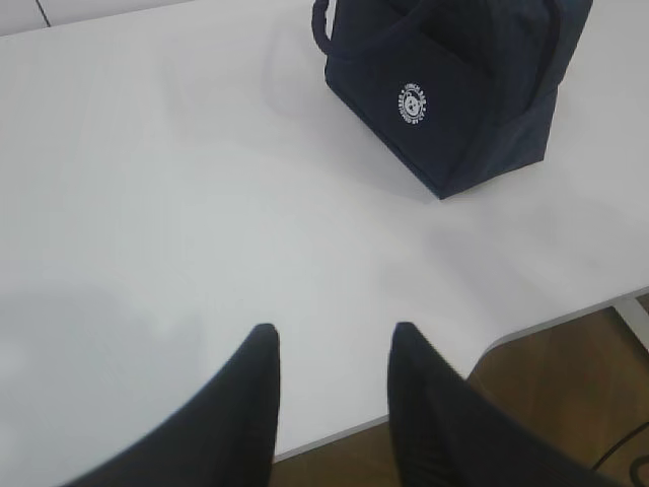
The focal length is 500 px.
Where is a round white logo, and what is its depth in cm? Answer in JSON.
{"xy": [414, 105], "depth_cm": 42.9}
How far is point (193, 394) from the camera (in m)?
0.36
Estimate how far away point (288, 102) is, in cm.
55.8
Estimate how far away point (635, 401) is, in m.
1.07
